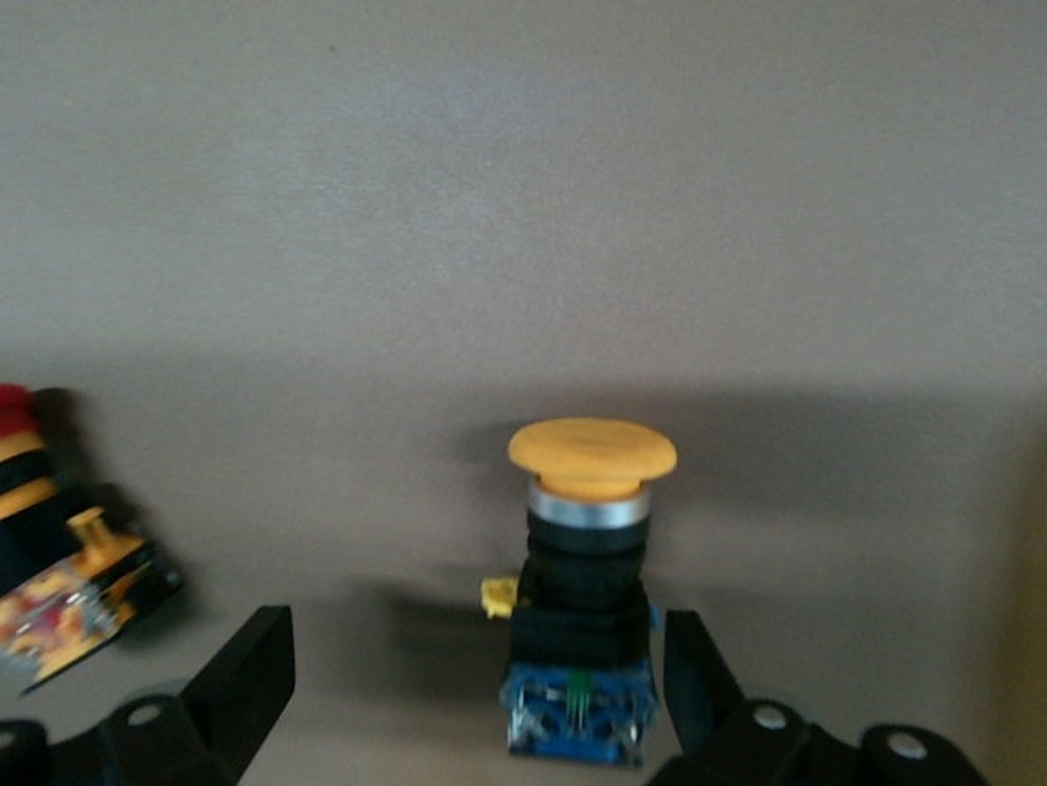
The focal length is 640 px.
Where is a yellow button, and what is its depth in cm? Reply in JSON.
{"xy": [586, 459], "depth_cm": 13.5}
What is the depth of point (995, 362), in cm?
15.4
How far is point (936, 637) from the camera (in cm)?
16.4
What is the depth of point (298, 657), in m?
0.18
